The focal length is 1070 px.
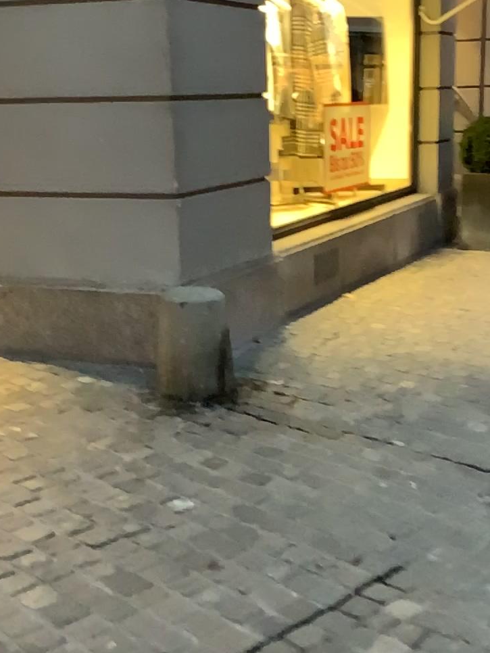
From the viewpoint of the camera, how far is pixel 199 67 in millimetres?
4711

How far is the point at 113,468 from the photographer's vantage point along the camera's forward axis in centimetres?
367

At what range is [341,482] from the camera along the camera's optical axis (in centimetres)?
354

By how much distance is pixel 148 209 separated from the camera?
186 inches

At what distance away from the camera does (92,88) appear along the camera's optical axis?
4.64m

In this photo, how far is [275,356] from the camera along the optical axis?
4962 millimetres

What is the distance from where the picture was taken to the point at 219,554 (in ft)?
9.94

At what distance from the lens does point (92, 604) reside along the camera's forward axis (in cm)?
274

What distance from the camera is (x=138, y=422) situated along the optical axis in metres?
4.14

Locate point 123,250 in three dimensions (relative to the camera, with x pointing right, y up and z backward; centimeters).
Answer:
(-54, 34, -478)
